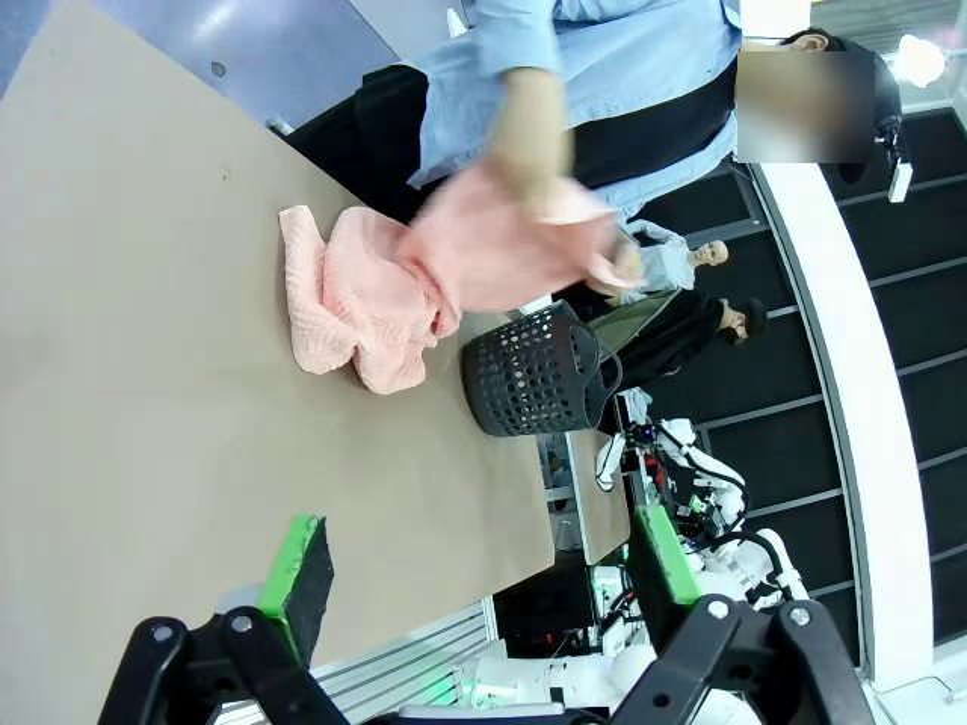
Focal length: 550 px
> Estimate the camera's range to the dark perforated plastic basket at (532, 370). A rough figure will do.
0.90 meters
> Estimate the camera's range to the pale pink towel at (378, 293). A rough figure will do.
0.67 meters
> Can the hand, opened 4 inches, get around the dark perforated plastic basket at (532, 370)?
no
